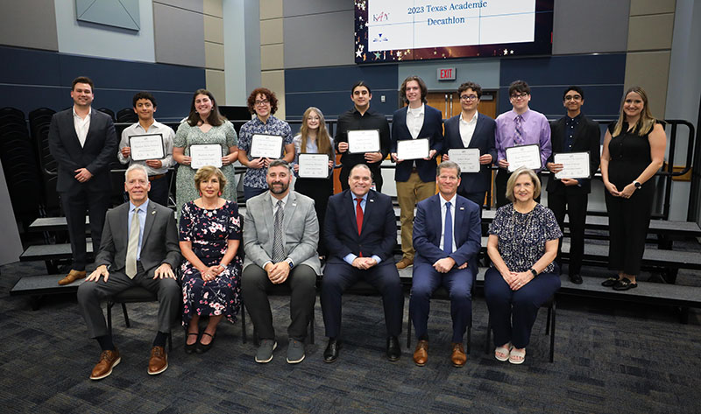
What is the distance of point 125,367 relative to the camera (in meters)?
2.81

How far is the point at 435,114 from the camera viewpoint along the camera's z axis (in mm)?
3711

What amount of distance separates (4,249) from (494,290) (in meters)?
4.91

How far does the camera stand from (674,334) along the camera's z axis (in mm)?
3182

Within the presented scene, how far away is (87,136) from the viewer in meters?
3.53

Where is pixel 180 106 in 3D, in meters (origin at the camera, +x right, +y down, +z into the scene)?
(-3.09, -1.83, 8.48)

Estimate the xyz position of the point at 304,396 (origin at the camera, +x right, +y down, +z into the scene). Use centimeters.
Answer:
(-24, 100, 247)

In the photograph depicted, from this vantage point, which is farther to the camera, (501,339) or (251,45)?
(251,45)

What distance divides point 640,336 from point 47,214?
6242 millimetres

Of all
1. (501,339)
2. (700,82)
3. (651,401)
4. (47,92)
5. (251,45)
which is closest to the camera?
(651,401)

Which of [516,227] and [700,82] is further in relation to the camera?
[700,82]

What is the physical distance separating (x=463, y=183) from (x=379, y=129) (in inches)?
30.9

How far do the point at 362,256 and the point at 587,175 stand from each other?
1720 millimetres

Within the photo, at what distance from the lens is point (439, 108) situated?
773 centimetres

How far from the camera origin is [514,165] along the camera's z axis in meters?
3.44

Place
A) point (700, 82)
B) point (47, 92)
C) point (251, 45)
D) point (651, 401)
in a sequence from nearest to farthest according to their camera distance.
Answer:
point (651, 401), point (700, 82), point (47, 92), point (251, 45)

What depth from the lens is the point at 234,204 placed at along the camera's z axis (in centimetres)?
315

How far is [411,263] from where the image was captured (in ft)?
12.6

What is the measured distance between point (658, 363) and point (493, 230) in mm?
1224

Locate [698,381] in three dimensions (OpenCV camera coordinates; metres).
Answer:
(1.92, 0.96, 2.58)

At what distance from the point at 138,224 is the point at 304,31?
6.39 meters

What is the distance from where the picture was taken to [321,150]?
3797 millimetres

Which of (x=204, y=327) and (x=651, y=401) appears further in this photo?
(x=204, y=327)
